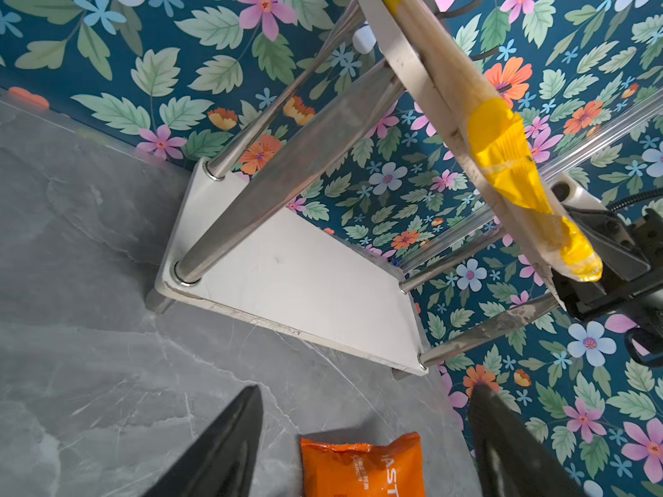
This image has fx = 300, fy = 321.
To be level with the orange bag seen at <343, 469>, the gripper must still advance 0.140 m.
The orange bag seen at <343, 469> lies to the gripper's left.
Relative to where the jaws point in the wrist view, the orange bag seen at <343, 469> is 0.321 m down.
